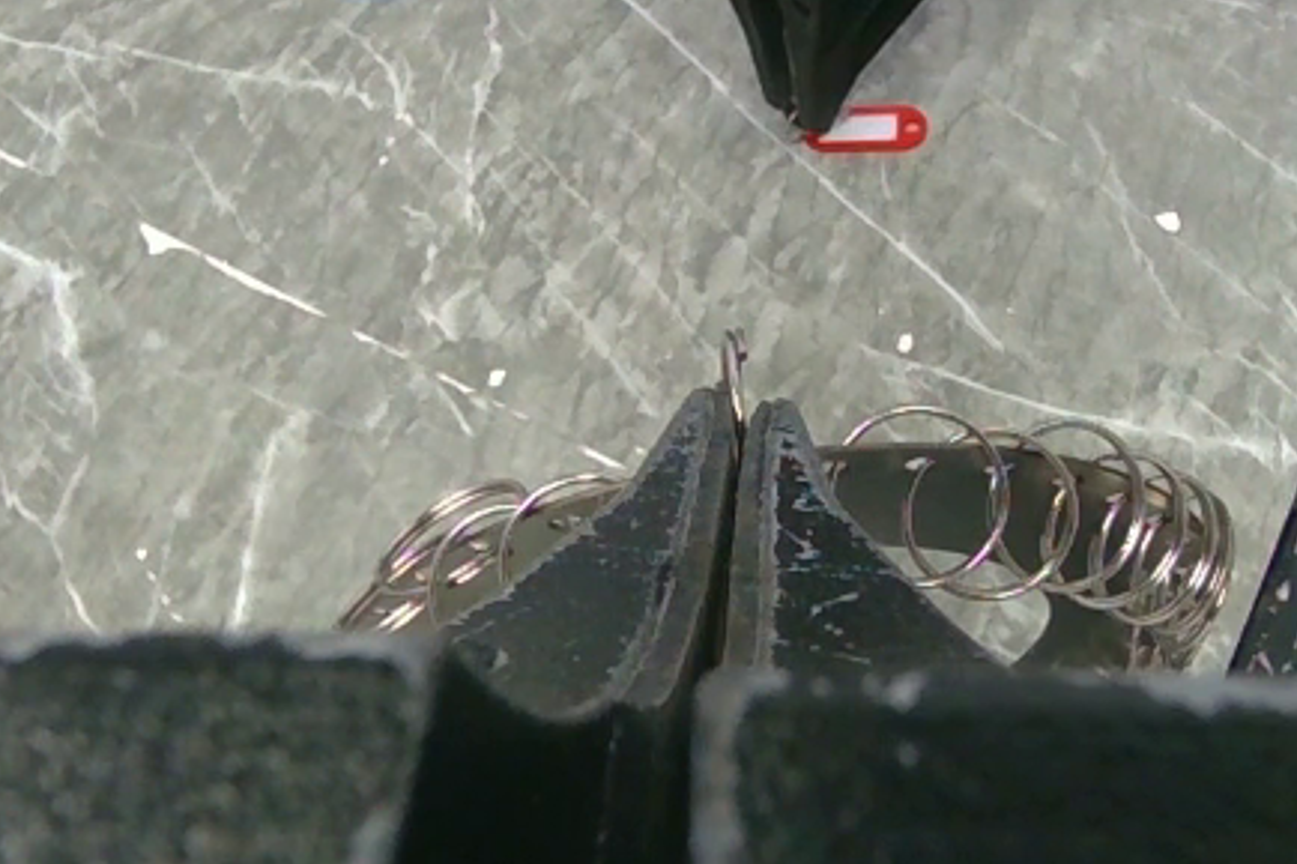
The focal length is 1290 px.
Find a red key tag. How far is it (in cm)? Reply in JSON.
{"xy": [883, 127], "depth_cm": 50.0}
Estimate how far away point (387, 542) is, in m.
0.420
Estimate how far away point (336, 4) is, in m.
0.578
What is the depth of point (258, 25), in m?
0.576
